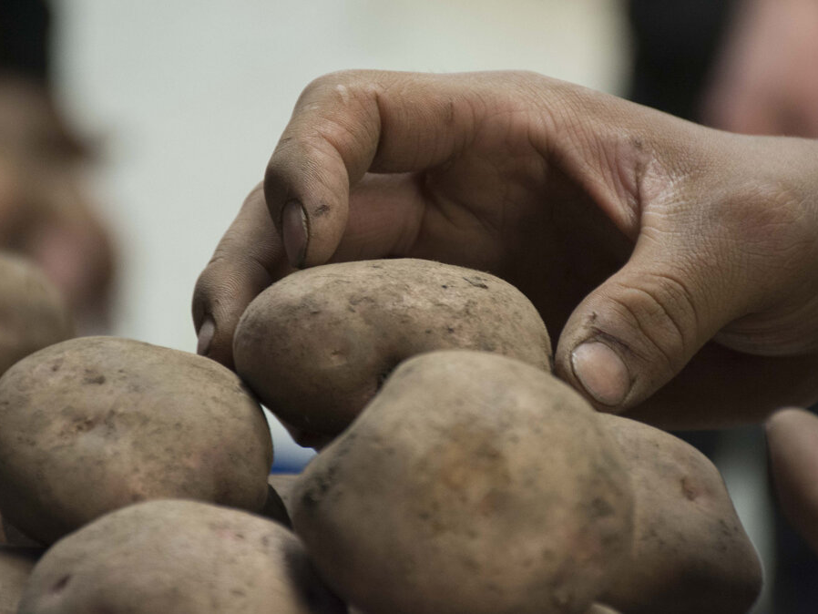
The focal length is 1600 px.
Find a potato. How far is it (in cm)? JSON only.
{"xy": [370, 333], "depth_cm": 37.1}
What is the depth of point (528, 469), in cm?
31.2
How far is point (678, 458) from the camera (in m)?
0.378
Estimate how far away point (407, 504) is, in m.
0.310
